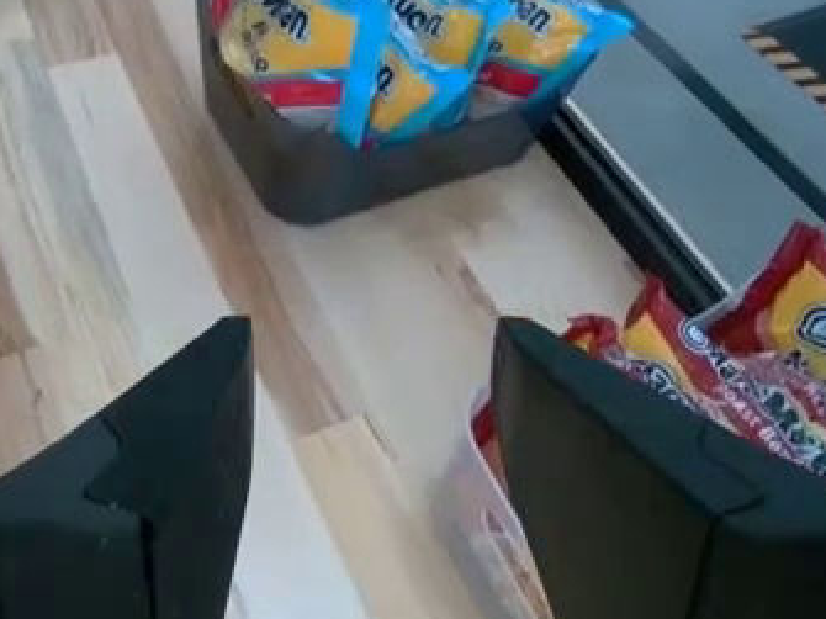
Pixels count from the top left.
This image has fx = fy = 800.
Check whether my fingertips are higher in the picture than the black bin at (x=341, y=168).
no
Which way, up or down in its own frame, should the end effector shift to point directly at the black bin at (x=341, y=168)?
down
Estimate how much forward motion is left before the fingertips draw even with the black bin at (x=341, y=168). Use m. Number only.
0.283
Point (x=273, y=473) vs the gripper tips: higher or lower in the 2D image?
lower
